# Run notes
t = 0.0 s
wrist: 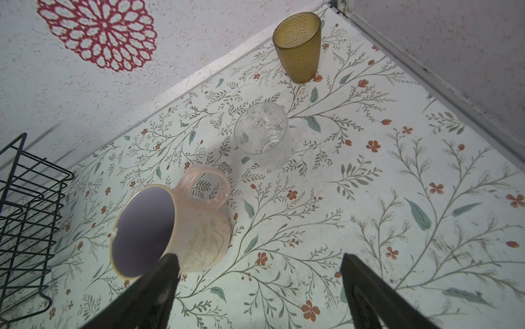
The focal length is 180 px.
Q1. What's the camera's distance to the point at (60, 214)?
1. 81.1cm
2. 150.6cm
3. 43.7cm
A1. 3.

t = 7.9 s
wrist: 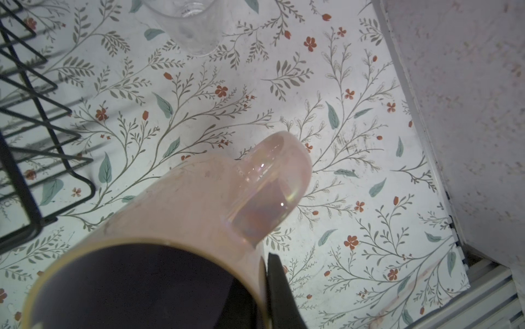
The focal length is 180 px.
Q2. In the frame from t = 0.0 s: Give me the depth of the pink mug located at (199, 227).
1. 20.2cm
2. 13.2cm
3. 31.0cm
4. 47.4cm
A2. 1.

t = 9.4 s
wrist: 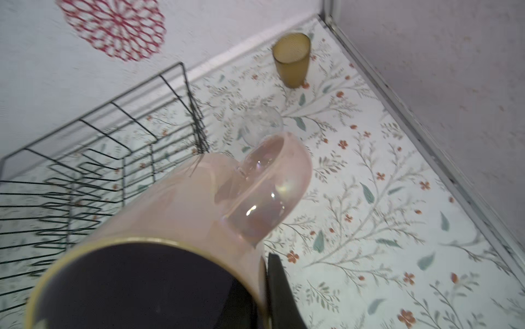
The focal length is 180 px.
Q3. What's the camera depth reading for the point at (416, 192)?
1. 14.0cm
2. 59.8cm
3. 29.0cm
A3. 3.

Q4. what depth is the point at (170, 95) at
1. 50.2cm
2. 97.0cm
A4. 1.

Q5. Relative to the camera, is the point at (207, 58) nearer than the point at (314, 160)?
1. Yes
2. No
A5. 2.

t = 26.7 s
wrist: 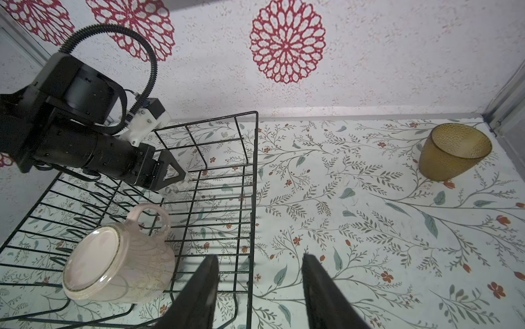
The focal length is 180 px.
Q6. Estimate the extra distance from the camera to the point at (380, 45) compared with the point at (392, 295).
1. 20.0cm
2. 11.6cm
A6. 2.

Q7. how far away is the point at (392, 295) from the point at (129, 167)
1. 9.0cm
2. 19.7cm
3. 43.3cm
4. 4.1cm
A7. 3.

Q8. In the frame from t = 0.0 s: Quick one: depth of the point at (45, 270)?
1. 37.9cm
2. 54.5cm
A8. 1.

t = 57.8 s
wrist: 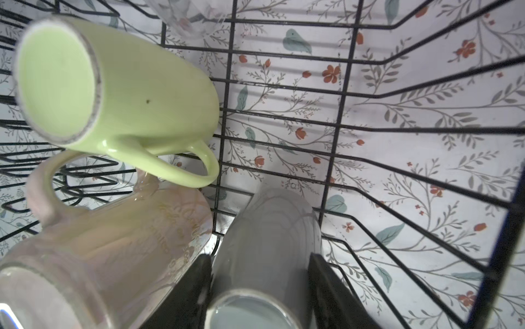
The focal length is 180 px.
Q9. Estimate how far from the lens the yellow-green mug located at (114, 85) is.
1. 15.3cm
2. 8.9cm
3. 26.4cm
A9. 2.

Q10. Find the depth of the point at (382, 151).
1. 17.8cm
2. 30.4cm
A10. 1.

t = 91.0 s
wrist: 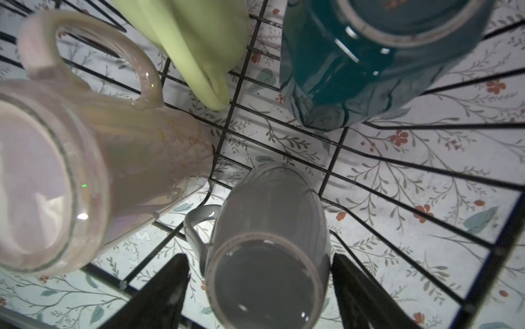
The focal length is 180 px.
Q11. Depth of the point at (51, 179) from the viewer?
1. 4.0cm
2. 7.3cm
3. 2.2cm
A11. 2.

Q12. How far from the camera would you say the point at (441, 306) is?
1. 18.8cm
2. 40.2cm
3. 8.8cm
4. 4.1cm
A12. 1.

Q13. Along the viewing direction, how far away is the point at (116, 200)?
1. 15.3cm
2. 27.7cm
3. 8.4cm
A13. 3.

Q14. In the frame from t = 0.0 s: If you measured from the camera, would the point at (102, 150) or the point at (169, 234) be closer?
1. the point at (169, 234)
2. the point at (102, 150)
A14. 1.

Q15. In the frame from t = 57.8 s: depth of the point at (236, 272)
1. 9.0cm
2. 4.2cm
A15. 1.

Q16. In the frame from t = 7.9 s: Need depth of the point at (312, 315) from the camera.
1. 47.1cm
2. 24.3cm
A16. 2.

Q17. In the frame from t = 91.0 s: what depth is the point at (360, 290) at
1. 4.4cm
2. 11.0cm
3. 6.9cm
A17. 3.

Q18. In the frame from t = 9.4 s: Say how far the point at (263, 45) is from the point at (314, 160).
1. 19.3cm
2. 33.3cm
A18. 2.

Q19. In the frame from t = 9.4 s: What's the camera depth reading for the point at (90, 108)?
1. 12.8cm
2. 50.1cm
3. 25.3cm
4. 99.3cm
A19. 2.

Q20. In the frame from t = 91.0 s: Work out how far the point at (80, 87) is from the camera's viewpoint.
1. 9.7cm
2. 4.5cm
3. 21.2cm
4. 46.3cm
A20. 1.

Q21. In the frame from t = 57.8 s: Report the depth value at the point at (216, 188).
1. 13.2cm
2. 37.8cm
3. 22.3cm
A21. 3.

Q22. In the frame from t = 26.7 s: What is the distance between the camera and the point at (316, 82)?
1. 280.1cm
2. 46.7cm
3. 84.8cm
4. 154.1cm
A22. 2.

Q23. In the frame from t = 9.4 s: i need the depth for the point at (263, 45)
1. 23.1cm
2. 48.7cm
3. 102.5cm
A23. 2.

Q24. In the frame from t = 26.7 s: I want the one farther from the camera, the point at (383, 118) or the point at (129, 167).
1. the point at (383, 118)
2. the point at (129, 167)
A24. 1.

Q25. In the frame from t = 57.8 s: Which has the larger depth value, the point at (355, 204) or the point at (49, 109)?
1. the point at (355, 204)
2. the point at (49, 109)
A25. 1.

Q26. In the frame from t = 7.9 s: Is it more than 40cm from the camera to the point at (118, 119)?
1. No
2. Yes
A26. 1.

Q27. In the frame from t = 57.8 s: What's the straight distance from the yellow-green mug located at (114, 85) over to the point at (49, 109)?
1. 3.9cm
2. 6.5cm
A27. 1.

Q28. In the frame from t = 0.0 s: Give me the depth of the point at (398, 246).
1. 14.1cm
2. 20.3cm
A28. 2.

